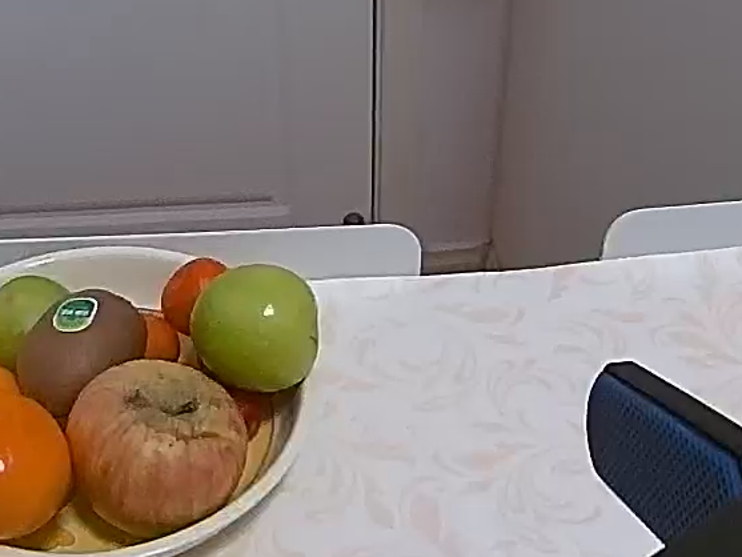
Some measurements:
A gripper closing on the green apple at x=255, y=323 needs an opening of about 5.2 centimetres.
